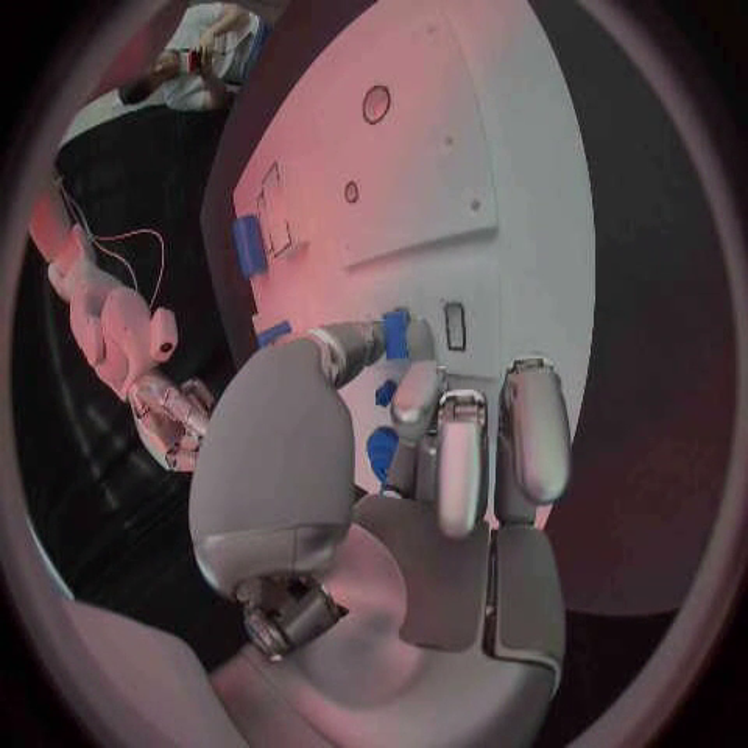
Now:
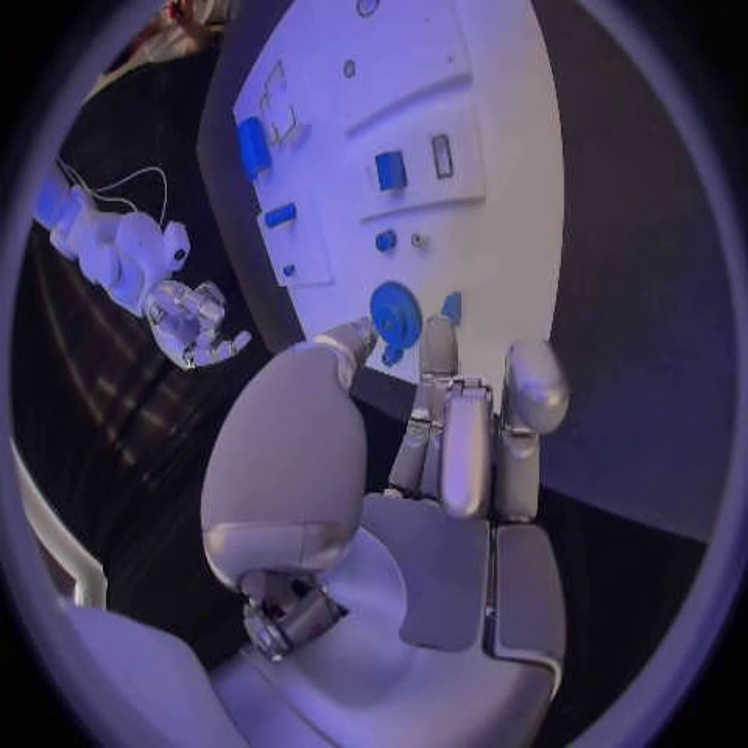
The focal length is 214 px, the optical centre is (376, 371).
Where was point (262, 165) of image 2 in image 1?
[259, 271]
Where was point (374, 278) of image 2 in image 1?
[373, 422]
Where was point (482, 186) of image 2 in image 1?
[498, 366]
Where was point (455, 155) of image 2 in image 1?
[470, 328]
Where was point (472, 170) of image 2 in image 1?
[489, 348]
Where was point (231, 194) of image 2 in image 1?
[230, 281]
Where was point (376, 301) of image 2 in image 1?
[374, 450]
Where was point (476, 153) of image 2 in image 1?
[495, 329]
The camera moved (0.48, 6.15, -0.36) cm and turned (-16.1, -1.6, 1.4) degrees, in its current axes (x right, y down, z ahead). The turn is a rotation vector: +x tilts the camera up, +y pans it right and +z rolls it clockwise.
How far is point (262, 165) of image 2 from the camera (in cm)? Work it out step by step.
In image 1: (259, 271)
Lens distortion: too large to triangulate
Depth ≈ 21.2 cm
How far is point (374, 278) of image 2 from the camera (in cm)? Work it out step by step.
In image 1: (373, 422)
Lens distortion: too large to triangulate
Depth ≈ 22.3 cm
